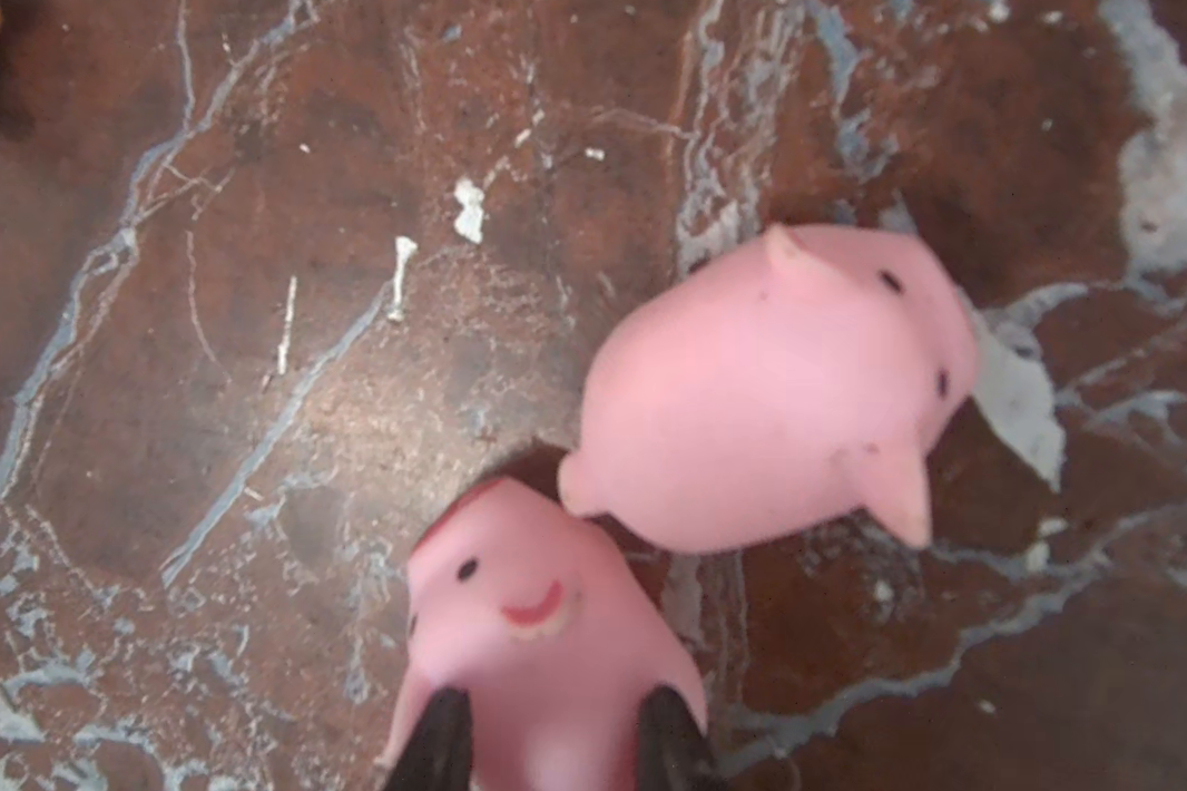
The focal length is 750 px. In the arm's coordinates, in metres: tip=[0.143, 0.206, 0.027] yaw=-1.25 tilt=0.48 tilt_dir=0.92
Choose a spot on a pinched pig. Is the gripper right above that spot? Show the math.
Pinched pig: pixel (519, 601)
Spot straight below the gripper: (536, 721)
Offset right in the image ≈ -0.002 m
Offset up in the image ≈ 0.016 m
Image right, in the arm's axes = (cos(yaw), sin(yaw)) = (cos(-1.25), sin(-1.25)) = (0.315, -0.949)
Image up, in the arm's axes = (-sin(yaw), cos(yaw)) = (0.949, 0.315)
Move = offset right · image right + offset up · image up = -0.002 · (0.315, -0.949) + 0.016 · (0.949, 0.315) = (0.015, 0.007) m
New position = tip + move = (0.143, 0.206) + (0.015, 0.007) = (0.158, 0.213) m
Distance to move = √(0.015² + 0.007²) = 0.017 m
Lined up (within 0.02 m)? 0.017 < 0.02, so yes
